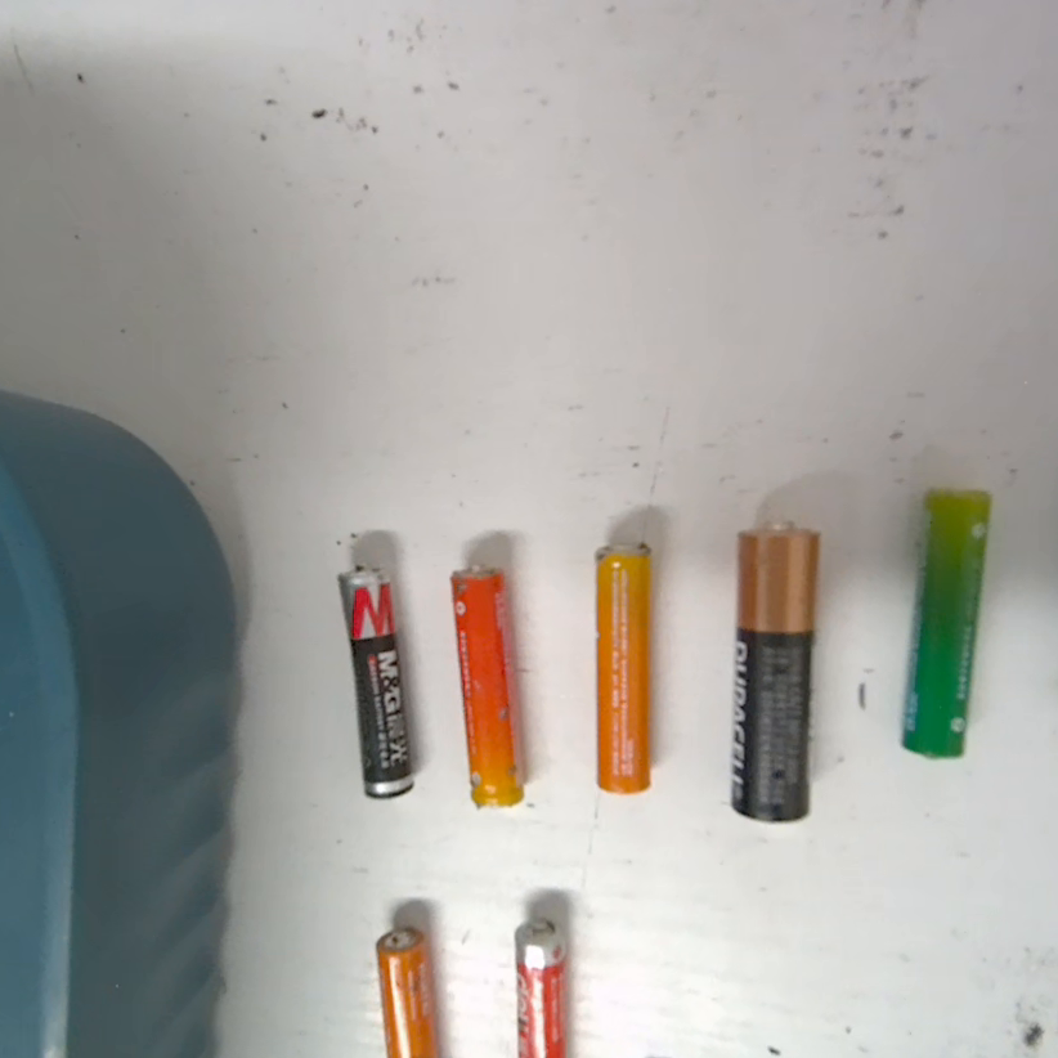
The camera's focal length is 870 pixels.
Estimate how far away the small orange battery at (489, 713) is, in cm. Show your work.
Actual size ≈ 4.3 cm
Edge pixels: (477, 568), (498, 806)
Size in pixels = sqrt((498 - 477)^2 + (806 - 568)^2) = 239 px
Distance = focal length * actual size / size in pixels = 870 * 4.3 / 239 = 15.7 cm
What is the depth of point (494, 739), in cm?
16.5
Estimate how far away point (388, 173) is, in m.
0.163
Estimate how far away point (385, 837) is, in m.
0.181
